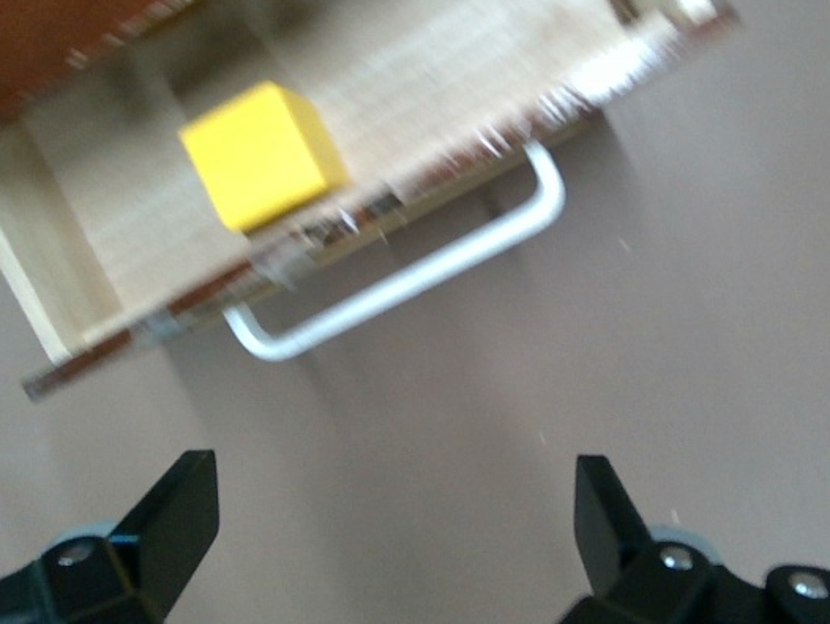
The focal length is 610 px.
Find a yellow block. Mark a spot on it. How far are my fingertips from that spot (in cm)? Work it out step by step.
Where the fingertips would meet: at (402, 469), depth ~ 16.4 cm
Yellow block: at (261, 150), depth ~ 26.1 cm
Ahead = object depth - fingertip depth = 26.1 - 16.4 = 9.7 cm
Right of the fingertips ~ -6.7 cm
Down from the fingertips ~ -10.1 cm
Straight-line distance = sqrt(ahead**2 + right**2 + down**2) = sqrt(9.7**2 + (-6.7)**2 + (-10.1)**2) = 15.5 cm
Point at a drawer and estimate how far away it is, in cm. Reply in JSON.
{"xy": [458, 19], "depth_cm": 29.3}
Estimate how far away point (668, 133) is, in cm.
40.4
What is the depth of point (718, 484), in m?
0.411
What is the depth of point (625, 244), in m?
0.412
